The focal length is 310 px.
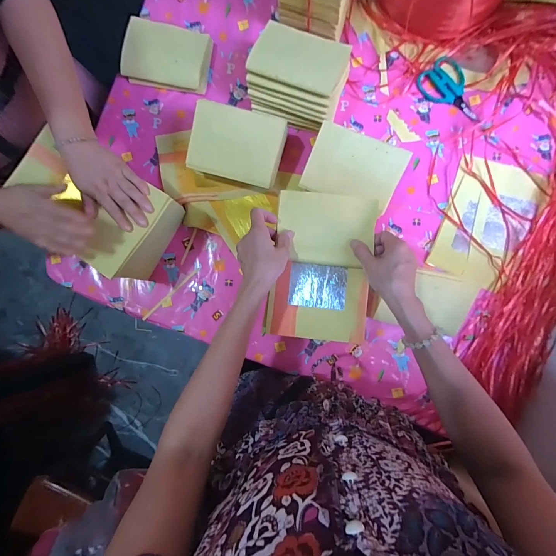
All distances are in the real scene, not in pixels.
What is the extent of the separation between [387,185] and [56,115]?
0.534 m

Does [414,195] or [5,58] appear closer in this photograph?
[5,58]

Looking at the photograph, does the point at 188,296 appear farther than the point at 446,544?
Yes

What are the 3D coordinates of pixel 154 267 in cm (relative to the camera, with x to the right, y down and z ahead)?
(-25.4, -2.2, 62.2)

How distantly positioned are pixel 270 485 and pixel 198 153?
53.3 cm

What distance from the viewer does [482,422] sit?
358mm

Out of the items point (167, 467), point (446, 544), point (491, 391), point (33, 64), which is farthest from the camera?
point (491, 391)

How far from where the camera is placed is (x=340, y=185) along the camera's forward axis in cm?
55.9

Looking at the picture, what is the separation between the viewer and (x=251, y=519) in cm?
21.2

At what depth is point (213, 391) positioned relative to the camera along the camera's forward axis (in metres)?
0.363

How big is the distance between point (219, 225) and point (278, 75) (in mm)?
286

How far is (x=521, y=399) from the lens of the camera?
57.2 cm

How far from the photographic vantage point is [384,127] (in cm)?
63.7

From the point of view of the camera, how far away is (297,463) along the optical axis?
0.262 m

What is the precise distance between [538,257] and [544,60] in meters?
0.391

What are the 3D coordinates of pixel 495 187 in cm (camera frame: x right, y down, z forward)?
(43.1, -18.0, 62.0)

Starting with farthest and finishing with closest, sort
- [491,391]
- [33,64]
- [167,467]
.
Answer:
[491,391] → [33,64] → [167,467]

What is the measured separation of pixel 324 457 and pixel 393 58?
73.9 centimetres

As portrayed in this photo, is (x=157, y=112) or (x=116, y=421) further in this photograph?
(x=116, y=421)

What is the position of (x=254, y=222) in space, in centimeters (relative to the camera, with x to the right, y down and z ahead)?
(-3.6, -8.4, 46.1)

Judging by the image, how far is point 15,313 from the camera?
4.448ft

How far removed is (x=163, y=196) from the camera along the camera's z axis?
493 mm

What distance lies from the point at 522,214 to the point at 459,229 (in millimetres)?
130
